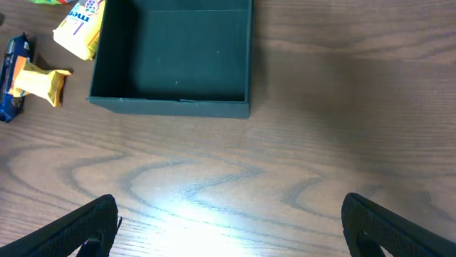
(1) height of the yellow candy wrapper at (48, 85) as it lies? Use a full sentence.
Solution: The yellow candy wrapper at (48, 85) stands 0.038 meters high.
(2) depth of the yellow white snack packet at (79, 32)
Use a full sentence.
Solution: From where the picture was taken, the yellow white snack packet at (79, 32) is about 0.331 meters away.
